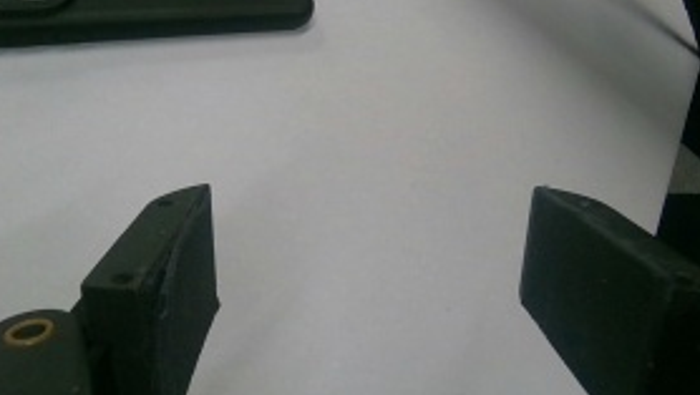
depth of pixel (698,295)	2.8 inches.
point-to-point distance pixel (454,16)–pixel (698,295)	10.0 inches.
more distant: pixel (575,167) or pixel (313,91)	Pixel (575,167).
pixel (21,137) camera distance	6.5 inches.
depth at pixel (497,137)	10.2 inches.
pixel (454,16) depth value	11.9 inches.
